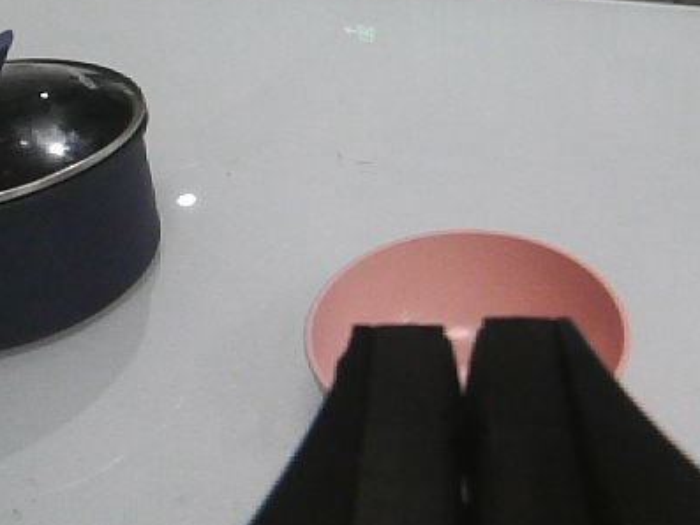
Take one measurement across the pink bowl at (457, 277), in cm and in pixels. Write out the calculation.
True size ≈ 13.6 cm
Edge pixels: (311, 312), (617, 300)
Apparent size = √((617 - 311)² + (312 - 300)²) = 306 px
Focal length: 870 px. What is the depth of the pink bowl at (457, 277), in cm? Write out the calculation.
Distance = focal length · true size / apparent size = 870 · 13.6 / 306 = 38.7 cm
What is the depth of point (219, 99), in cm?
69.9
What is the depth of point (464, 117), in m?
0.666
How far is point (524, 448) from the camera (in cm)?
9.3
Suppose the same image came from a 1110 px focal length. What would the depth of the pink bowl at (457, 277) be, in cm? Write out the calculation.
Distance = focal length · true size / apparent size = 1110 · 13.6 / 306 = 49.3 cm
